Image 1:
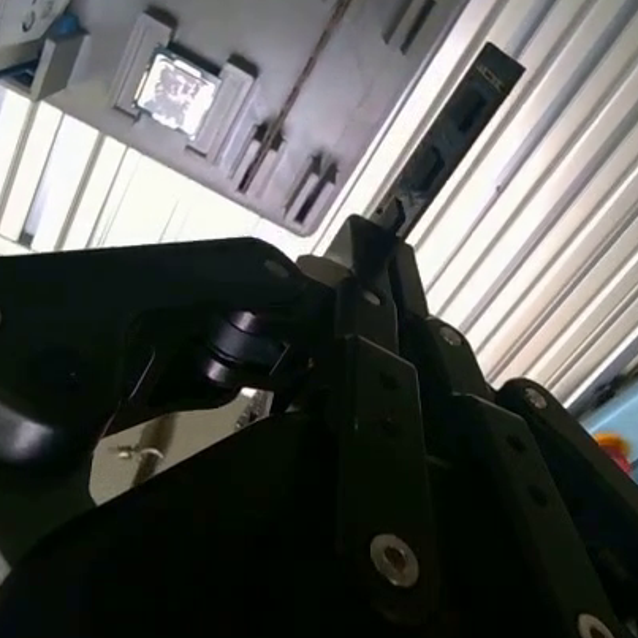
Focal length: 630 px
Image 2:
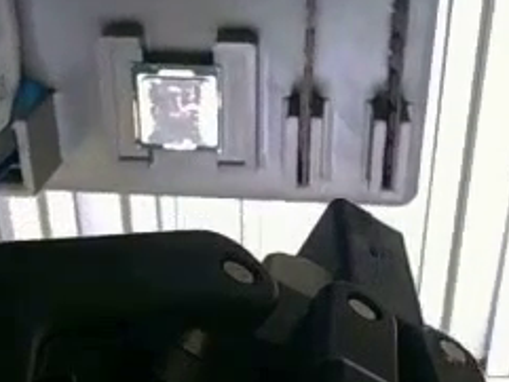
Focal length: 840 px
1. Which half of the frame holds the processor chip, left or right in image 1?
left
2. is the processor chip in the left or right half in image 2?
left
